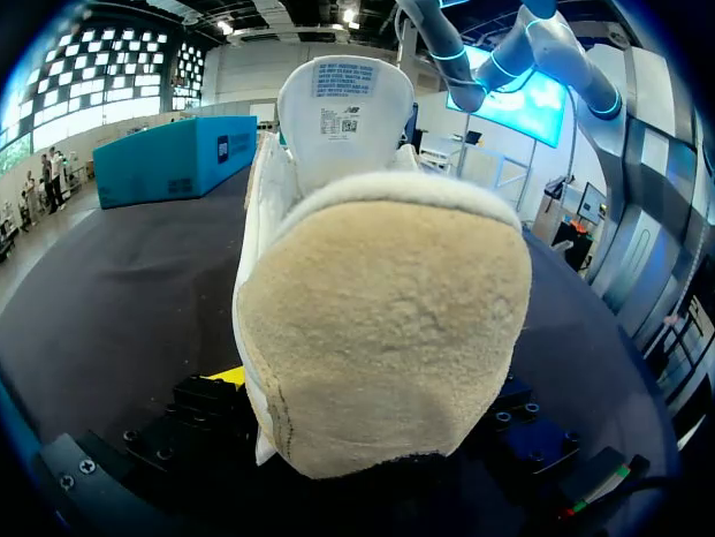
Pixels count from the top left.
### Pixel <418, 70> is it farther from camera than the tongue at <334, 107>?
yep

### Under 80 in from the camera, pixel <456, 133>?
nope

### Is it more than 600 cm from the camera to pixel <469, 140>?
nope

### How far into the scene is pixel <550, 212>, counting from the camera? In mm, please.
about 2167 mm

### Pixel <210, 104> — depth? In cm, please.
about 403.7 cm

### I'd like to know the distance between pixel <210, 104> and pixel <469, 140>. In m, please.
about 5.674 m

